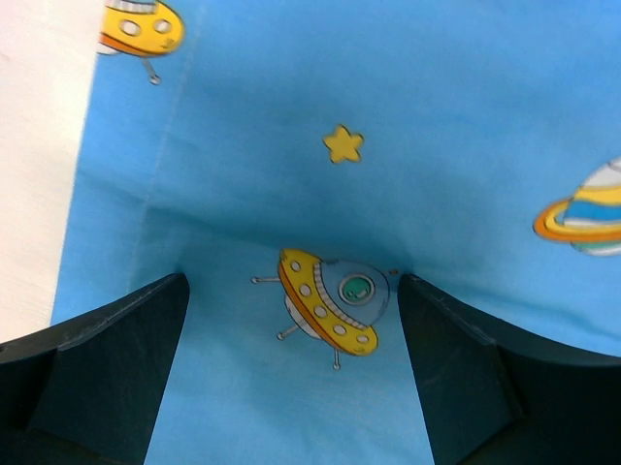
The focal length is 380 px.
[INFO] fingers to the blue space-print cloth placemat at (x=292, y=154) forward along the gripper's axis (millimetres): 24
